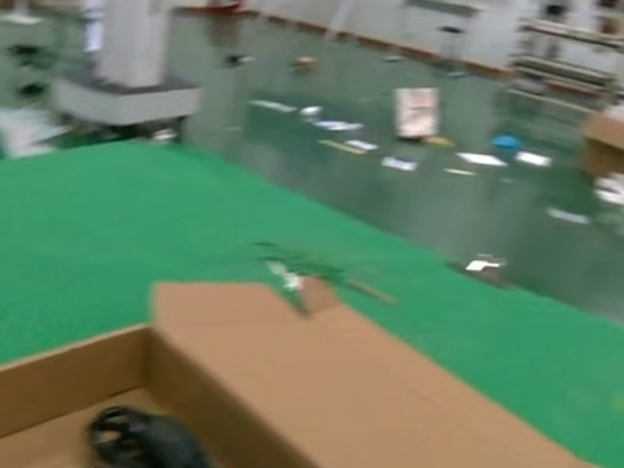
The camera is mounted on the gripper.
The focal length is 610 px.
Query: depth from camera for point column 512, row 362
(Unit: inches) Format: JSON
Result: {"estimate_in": 22.3}
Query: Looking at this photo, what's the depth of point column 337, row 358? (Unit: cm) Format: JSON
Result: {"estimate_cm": 48.5}
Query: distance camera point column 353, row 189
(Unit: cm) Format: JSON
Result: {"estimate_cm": 324.4}
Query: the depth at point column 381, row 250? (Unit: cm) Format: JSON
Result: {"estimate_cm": 73.8}
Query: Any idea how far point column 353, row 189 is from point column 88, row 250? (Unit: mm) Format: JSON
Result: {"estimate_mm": 2687}
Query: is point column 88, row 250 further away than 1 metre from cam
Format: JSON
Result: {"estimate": false}
